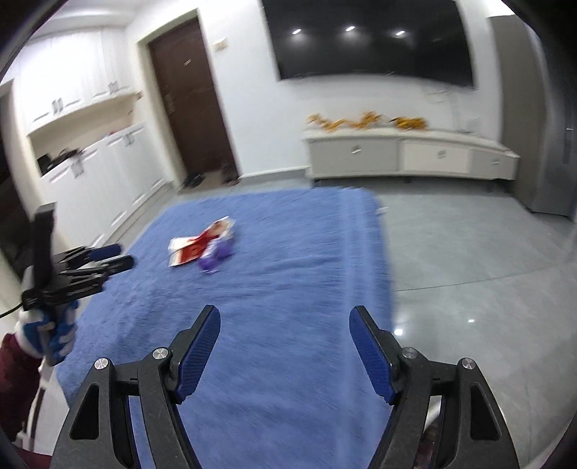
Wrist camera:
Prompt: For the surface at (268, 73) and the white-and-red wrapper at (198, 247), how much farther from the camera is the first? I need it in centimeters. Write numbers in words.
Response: eighty-three centimetres

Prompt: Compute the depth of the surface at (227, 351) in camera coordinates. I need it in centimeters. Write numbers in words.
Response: twenty-four centimetres

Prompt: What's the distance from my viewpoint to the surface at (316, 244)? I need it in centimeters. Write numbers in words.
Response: thirty-six centimetres

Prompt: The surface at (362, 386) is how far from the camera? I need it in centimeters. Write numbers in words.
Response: eighteen centimetres

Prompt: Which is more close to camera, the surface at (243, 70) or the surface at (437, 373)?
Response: the surface at (437, 373)

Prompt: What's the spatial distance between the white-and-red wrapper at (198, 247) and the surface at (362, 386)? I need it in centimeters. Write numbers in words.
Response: thirty-four centimetres

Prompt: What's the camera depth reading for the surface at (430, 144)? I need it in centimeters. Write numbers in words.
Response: one hundred twelve centimetres

